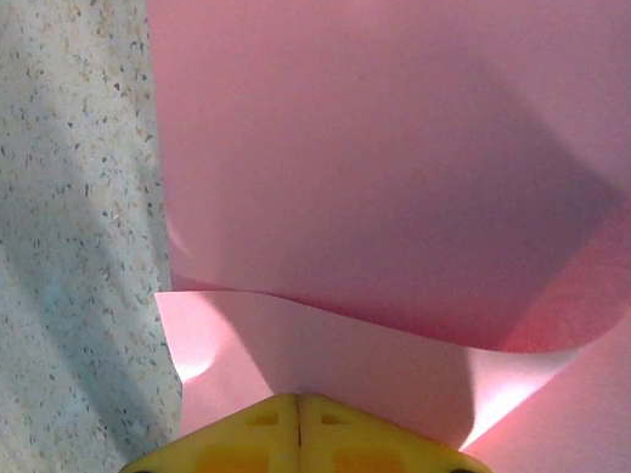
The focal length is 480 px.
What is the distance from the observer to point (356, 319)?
8.6 cm

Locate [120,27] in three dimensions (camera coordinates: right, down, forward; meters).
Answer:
(-0.051, -0.055, 0.123)

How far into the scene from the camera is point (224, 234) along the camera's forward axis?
4.15 inches

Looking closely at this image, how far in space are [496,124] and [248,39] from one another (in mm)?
53

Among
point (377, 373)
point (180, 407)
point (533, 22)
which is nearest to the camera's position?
point (533, 22)

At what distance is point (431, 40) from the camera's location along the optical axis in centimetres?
7.1

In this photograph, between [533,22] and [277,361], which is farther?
[277,361]

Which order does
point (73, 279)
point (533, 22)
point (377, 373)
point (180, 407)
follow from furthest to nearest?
1. point (73, 279)
2. point (180, 407)
3. point (377, 373)
4. point (533, 22)

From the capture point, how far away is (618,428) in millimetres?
61

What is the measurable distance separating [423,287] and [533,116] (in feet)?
0.096

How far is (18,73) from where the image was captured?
168 millimetres

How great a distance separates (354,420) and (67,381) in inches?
5.29

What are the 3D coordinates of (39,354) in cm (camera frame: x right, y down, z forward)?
(-11.0, 4.7, 18.4)

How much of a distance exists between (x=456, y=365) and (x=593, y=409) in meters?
0.018

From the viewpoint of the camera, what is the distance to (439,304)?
7.5cm

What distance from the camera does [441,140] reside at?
0.072 meters

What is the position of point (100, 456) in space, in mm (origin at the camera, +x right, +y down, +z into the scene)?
(-74, 76, 158)

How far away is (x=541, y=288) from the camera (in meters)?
0.065

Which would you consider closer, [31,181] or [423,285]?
[423,285]

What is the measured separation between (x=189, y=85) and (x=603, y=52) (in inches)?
3.20

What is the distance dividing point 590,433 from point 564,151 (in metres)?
0.037

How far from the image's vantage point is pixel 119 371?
0.467 ft

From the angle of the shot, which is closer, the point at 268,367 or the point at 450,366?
the point at 450,366
